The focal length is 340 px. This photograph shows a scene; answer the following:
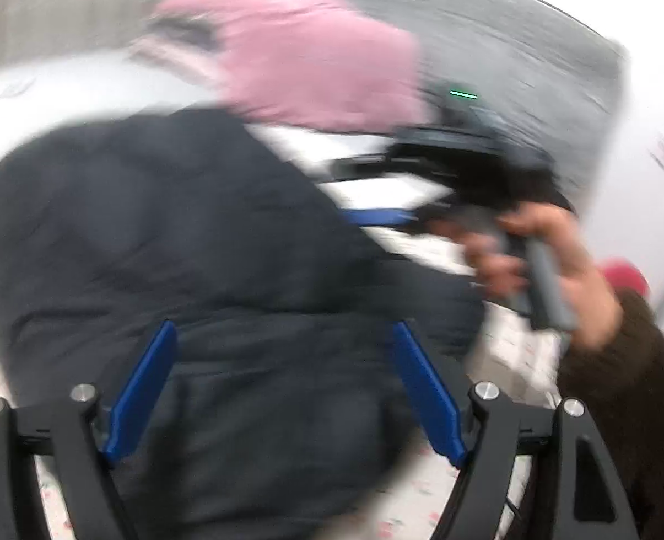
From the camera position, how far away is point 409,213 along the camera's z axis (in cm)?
30.9

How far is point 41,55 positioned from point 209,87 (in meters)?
1.640

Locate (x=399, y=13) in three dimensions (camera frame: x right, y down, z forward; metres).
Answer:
(0.281, -0.895, 0.953)

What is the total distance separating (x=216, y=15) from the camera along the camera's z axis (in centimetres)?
70.9

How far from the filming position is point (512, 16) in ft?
2.558

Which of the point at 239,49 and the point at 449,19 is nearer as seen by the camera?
the point at 239,49

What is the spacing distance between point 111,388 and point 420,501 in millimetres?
269

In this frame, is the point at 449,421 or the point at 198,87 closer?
the point at 449,421

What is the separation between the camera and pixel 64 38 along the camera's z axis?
1.257 m

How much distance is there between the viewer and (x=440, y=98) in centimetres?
25.6

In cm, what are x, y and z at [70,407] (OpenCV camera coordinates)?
(-6.3, 3.7, 6.2)

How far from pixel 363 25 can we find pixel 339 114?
27.9 cm

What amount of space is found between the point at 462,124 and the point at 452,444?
24.1 cm

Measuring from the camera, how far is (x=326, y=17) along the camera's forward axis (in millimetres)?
650

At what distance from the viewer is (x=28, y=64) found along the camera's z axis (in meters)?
1.150

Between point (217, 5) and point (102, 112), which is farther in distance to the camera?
point (217, 5)

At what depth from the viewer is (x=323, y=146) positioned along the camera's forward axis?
26.73 inches

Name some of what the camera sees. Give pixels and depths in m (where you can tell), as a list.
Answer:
- jacket (185, 274)
- dark brown sleeve (654, 412)
- grey headboard (489, 16): 0.815 m
